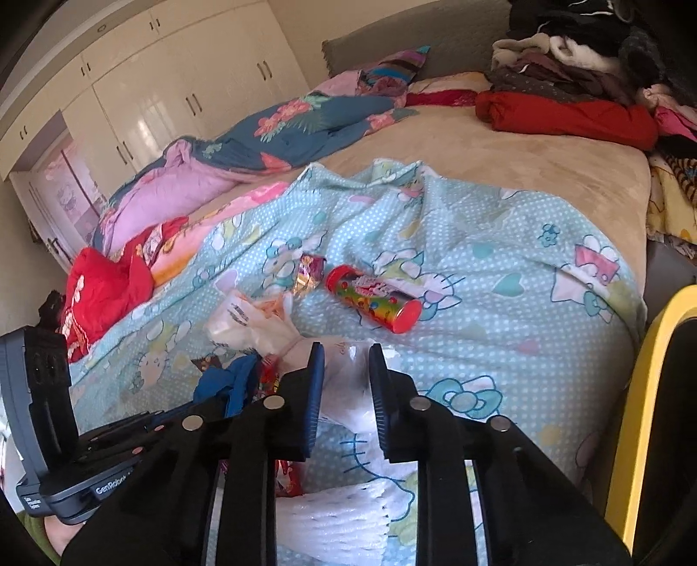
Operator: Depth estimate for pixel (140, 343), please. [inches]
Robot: Approximately 13.2 in
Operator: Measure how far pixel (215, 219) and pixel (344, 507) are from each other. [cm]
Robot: Approximately 51.8 cm
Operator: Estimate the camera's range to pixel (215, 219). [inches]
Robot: Approximately 18.7 in
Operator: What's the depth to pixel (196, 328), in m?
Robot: Approximately 0.310 m
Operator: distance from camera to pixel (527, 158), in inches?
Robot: Approximately 14.2 in
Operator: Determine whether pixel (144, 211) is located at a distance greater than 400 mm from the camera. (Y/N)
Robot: Y
